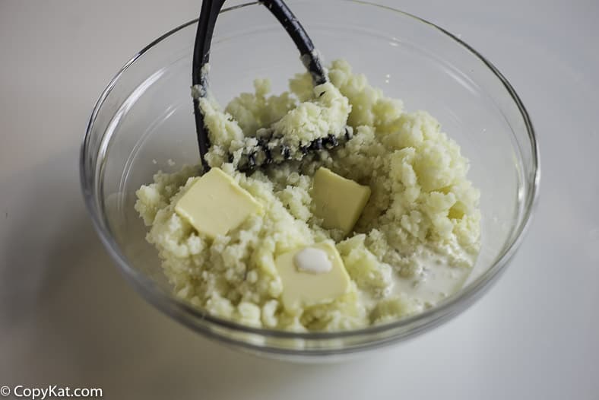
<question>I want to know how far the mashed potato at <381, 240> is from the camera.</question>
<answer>47.2cm.</answer>
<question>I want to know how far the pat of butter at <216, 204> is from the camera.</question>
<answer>46.0cm.</answer>
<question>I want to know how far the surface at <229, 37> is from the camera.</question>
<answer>56.4cm.</answer>
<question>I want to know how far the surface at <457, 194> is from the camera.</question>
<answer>47.2cm.</answer>
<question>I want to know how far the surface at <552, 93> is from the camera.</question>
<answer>58.6cm.</answer>
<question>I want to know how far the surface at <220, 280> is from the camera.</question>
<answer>44.5cm.</answer>
